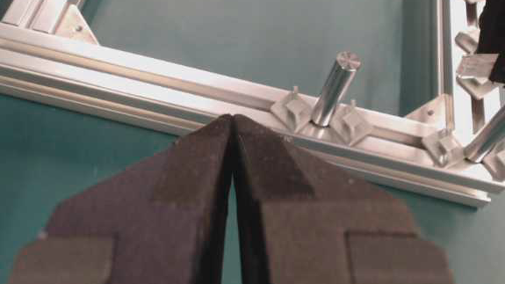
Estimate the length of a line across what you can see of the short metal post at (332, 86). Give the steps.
Actual size ~ 1.1 cm
Edges: (325, 83), (344, 93)
Size in the image = sqrt((344 - 325)**2 + (93 - 83)**2) = 21 px
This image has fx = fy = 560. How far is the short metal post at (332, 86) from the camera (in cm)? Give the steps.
Distance = focal length * actual size / size in the image = 560 * 1.1 / 21 = 29.3 cm
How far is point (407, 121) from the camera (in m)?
0.329
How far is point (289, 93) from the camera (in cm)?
32.4
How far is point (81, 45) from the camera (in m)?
0.331
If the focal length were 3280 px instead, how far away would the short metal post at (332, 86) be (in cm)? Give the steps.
Distance = focal length * actual size / size in the image = 3280 * 1.1 / 21 = 171.8 cm
